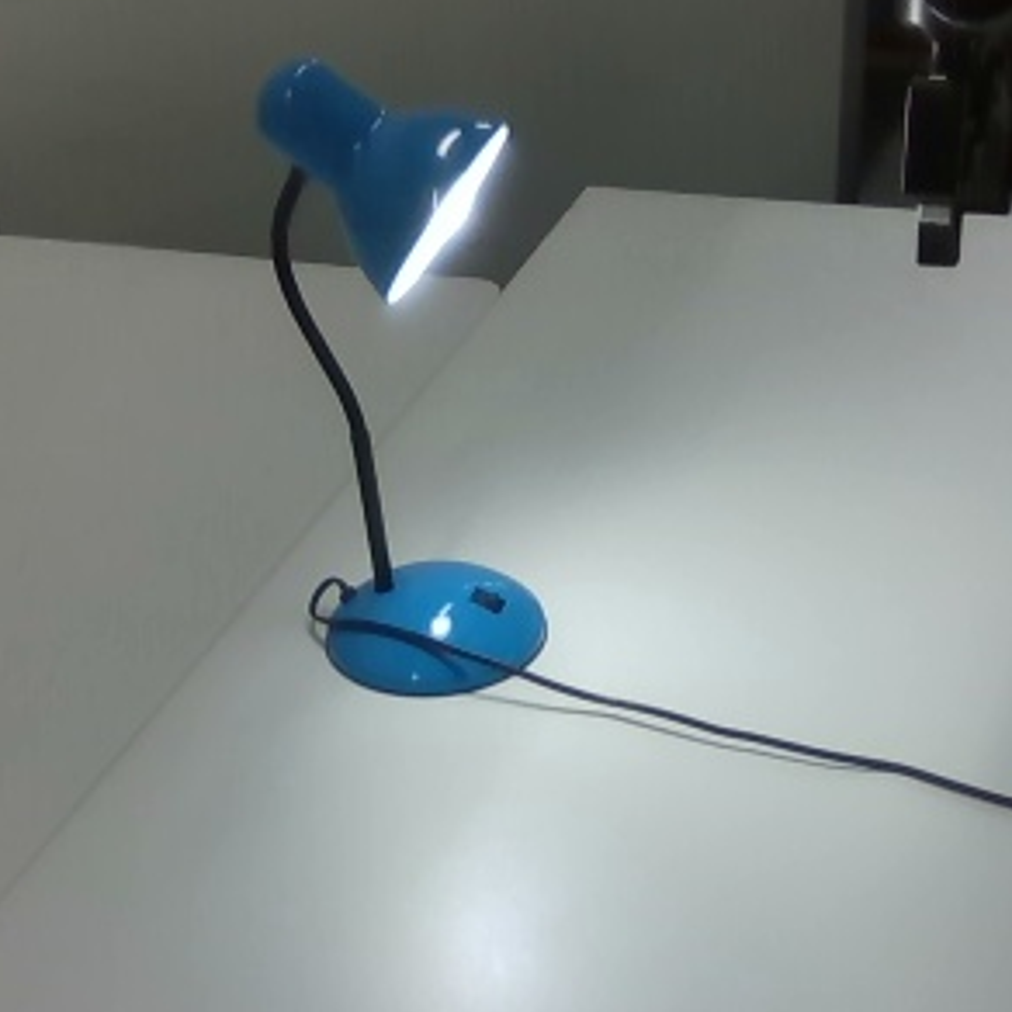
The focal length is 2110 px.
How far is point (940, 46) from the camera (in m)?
1.05
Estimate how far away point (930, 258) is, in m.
1.10
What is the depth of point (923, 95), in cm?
103.9
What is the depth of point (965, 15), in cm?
103.9
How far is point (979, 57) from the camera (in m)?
1.06
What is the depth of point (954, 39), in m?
1.05
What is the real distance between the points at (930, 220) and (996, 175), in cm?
9.9
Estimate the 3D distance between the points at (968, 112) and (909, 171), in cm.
4.8
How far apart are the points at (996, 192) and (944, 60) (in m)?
0.13
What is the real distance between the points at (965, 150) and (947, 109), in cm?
4.0
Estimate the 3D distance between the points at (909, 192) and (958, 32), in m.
0.08
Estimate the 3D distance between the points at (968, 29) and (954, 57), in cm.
1.5
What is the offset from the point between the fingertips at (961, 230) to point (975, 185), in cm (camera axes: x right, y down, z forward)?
1.4, -3.2, 2.7
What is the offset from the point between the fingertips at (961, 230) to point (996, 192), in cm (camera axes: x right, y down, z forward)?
2.5, -2.7, 2.4
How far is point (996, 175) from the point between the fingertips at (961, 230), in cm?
4.6
